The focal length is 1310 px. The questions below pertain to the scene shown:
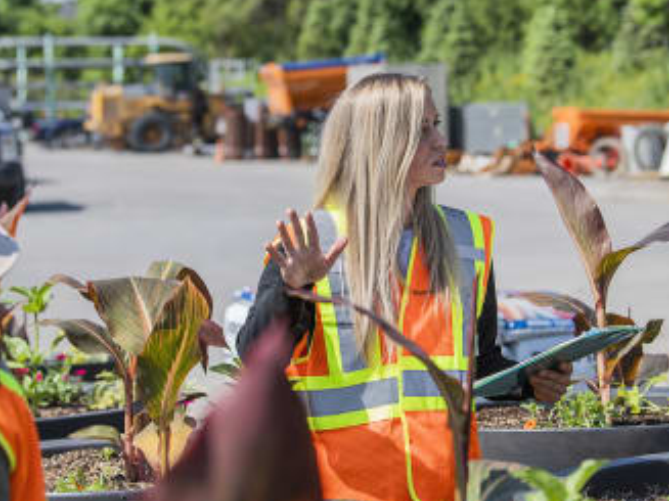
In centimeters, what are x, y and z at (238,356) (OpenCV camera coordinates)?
(-23, 25, 313)

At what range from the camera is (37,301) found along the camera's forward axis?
435 cm

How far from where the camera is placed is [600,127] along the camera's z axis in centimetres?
2316

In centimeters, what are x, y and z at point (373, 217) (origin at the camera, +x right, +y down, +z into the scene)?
(9, -7, 288)

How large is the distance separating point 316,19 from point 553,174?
47.1 m

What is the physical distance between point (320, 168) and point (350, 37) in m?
46.3

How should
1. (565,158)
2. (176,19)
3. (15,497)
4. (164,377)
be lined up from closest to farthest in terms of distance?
(15,497) → (164,377) → (565,158) → (176,19)

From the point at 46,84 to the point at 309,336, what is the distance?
173 ft

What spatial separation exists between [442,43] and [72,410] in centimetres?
3836

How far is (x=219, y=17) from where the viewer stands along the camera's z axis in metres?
54.0

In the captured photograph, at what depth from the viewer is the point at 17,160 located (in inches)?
711

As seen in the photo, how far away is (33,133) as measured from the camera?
1783 inches

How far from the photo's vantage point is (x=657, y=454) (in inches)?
133

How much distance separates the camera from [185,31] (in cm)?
6426

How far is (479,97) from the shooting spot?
37.2 metres

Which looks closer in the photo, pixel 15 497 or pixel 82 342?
pixel 15 497

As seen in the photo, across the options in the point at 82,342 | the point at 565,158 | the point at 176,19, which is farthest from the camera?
the point at 176,19

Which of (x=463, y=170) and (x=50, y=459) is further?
(x=463, y=170)

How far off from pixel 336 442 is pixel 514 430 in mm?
1042

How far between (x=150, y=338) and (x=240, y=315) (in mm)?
1744

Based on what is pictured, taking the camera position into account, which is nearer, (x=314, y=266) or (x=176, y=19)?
(x=314, y=266)

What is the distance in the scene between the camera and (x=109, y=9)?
74.2 metres

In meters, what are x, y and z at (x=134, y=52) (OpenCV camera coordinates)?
(-10.04, -9.95, 66.06)
